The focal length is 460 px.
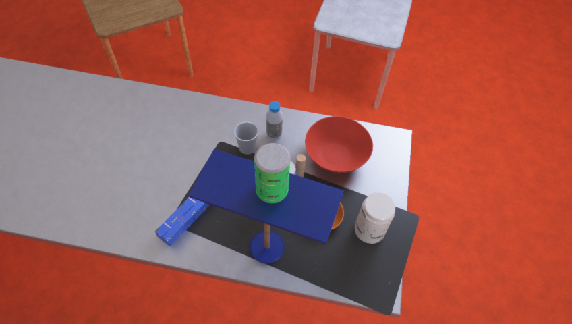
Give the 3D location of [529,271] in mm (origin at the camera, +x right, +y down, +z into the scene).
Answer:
(1104, 495, 2101)

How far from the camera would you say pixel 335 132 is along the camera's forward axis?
4.459ft

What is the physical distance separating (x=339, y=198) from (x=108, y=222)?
631 mm

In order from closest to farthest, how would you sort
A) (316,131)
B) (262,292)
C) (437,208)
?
(316,131) → (262,292) → (437,208)

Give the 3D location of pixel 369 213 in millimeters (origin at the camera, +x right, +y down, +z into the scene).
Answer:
(195, 121, 1083)

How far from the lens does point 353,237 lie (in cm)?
119.7

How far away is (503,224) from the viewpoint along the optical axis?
222.7 centimetres

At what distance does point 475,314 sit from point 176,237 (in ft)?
4.72

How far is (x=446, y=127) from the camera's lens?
8.349 ft

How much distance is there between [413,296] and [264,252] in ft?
3.66

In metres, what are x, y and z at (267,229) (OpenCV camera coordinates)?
(-0.043, 0.155, 1.068)

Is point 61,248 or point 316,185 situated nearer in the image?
point 316,185

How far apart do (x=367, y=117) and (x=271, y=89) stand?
22.38 inches

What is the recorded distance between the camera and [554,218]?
225.4 centimetres

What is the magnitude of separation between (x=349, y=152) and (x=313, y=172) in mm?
125

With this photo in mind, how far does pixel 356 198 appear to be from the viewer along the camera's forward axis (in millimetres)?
1261

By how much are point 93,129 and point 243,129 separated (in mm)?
450

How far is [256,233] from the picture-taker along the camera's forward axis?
1.19 meters

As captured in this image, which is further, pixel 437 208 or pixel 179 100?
pixel 437 208

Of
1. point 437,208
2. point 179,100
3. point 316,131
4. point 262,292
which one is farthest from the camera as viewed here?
point 437,208

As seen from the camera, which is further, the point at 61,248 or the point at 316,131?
the point at 61,248

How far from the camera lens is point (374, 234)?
3.729 ft

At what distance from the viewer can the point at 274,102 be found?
1.26 meters
